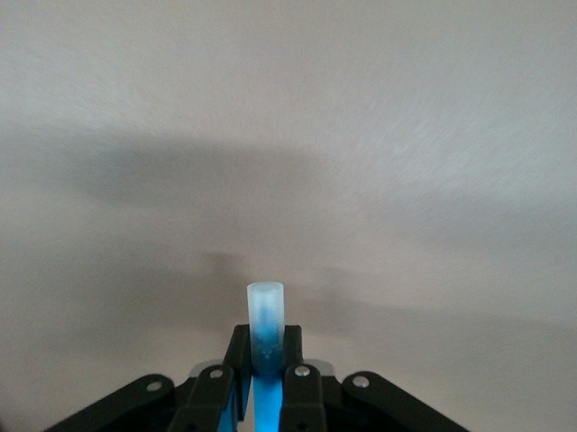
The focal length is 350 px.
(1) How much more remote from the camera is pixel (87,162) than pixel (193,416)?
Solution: 10.7 cm
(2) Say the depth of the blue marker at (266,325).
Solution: 14.5 cm
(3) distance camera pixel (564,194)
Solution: 19.6 cm
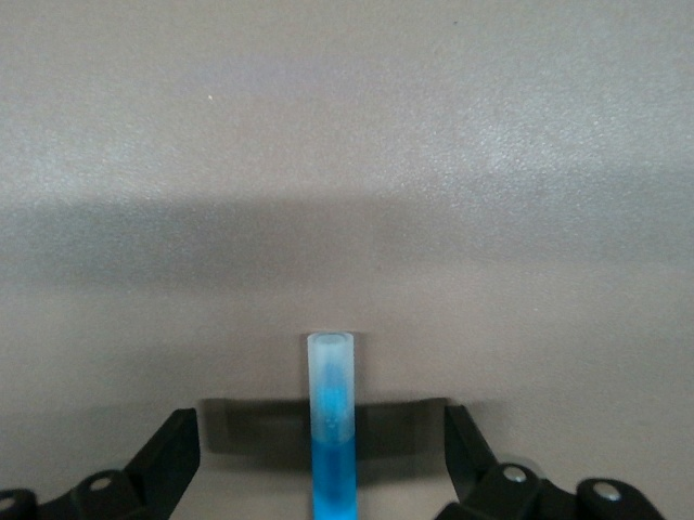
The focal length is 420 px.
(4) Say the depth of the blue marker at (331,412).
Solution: 13.8 cm
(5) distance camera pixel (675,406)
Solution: 14.6 cm
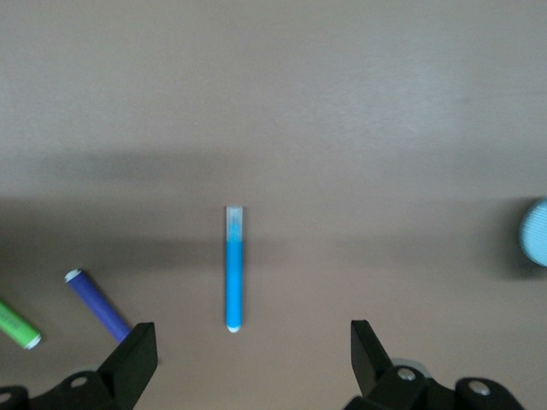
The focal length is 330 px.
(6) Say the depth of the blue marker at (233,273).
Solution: 33.2 cm
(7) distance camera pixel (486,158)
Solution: 32.9 cm
